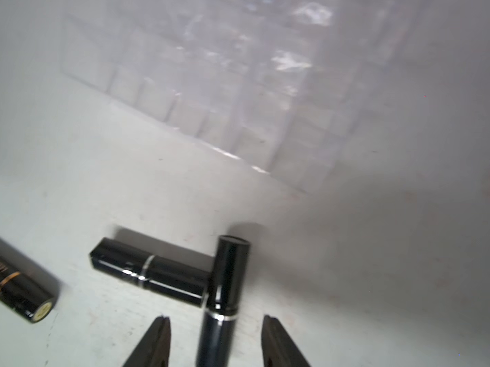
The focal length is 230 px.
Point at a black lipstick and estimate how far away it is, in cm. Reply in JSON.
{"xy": [228, 269], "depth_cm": 13.0}
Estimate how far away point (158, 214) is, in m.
0.156
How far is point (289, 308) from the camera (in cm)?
14.3
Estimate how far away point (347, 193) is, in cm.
13.7
